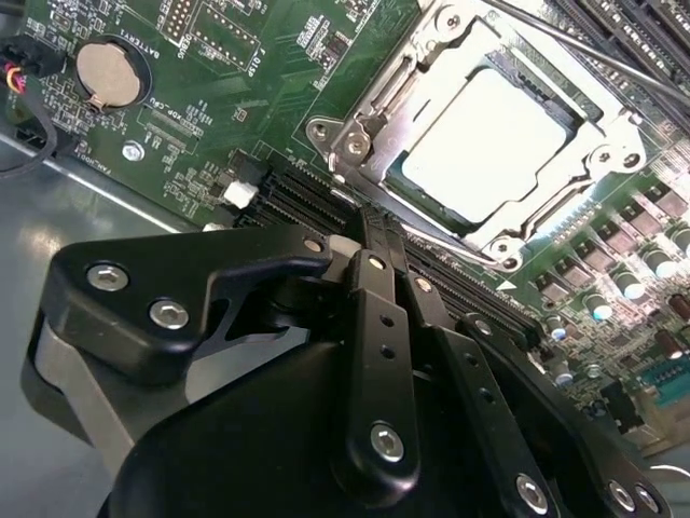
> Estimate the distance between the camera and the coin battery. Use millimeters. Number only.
135
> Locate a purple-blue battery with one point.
Not in the image.
